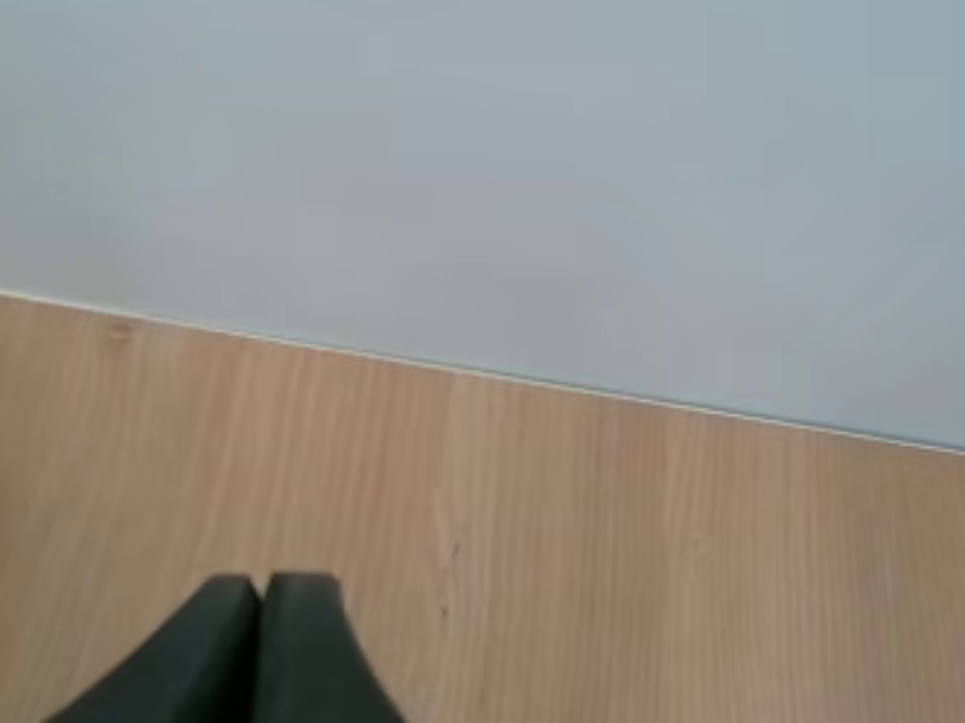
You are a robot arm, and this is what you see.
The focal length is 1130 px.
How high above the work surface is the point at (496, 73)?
15.5 cm
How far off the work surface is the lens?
36.9 cm
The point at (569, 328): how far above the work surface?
3.8 cm
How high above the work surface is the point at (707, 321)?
5.6 cm
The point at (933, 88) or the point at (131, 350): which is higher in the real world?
The point at (933, 88)
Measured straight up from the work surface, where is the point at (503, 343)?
2.2 cm
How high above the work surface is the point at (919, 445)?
0.0 cm
